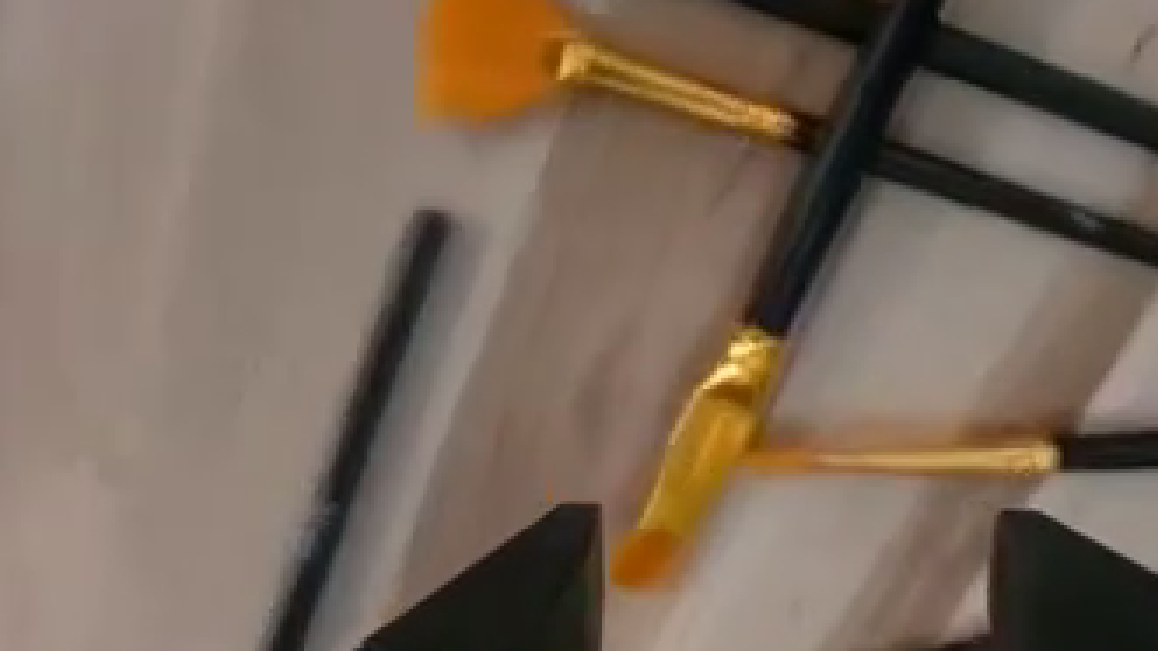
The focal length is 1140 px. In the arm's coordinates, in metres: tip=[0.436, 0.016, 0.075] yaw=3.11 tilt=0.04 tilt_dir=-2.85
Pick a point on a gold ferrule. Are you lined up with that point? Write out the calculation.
Gold ferrule: at (589, 64)
Going straight down, the gripper lands at: (761, 396)
Gap right in the picture: about -0.022 m
Gap up in the picture: about 0.045 m
Picture right, in the arm's axes = (cos(yaw), sin(yaw)) = (cos(3.11), sin(3.11)) = (-1.000, 0.032)
Picture up, in the arm's axes = (-sin(yaw), cos(yaw)) = (-0.032, -1.000)
Move = gap right * picture right + gap up * picture up = -0.022 * (-1.000, 0.032) + 0.045 * (-0.032, -1.000) = (0.021, -0.046) m
Goal = tip + move = (0.436, 0.016) + (0.021, -0.046) = (0.457, -0.030) m
Length of the move = sqrt(0.021^2 + (-0.046)^2) = 0.051 m
Lined up (within 0.02 m)? 0.051 >= 0.02, so no
